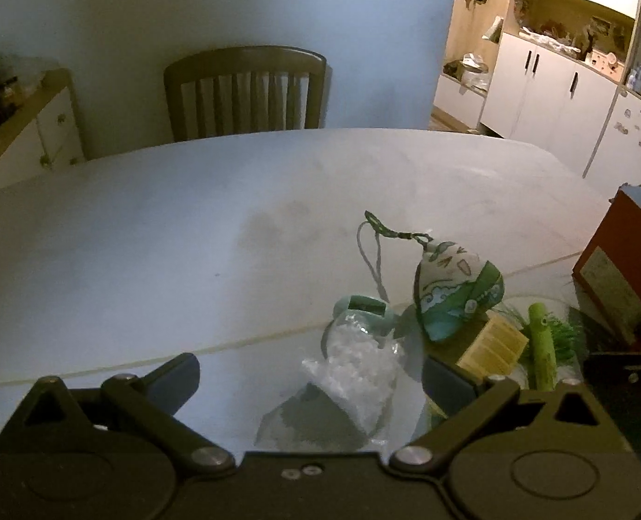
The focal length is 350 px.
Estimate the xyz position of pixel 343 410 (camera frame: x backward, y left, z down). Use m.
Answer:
(-0.177, -0.013, 0.082)

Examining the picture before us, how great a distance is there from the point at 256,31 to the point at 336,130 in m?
0.668

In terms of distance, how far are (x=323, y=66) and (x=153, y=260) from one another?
84.4 centimetres

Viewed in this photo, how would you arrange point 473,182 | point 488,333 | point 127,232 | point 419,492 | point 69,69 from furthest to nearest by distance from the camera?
point 69,69 → point 473,182 → point 127,232 → point 488,333 → point 419,492

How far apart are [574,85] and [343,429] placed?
233.3cm

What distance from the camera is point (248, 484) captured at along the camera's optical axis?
0.050m

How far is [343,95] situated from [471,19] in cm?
222.4

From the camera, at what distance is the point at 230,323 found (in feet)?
0.719

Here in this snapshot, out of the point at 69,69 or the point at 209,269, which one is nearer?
the point at 209,269

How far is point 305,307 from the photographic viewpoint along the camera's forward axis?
23.5cm

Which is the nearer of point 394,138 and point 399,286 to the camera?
point 399,286

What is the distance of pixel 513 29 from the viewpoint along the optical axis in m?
1.813

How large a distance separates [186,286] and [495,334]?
0.214 meters

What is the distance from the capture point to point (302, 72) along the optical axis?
88.1cm

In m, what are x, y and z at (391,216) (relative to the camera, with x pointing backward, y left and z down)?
(-0.322, -0.067, -0.042)

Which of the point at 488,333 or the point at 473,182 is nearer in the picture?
the point at 488,333

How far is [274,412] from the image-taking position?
0.179 m

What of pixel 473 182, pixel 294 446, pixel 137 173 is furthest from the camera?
pixel 473 182

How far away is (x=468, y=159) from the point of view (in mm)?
443

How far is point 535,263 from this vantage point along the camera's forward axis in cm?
29.7

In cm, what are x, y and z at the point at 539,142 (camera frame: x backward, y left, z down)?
(-187.7, -146.3, -80.3)

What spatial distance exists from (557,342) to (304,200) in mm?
258

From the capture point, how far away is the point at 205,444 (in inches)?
2.42
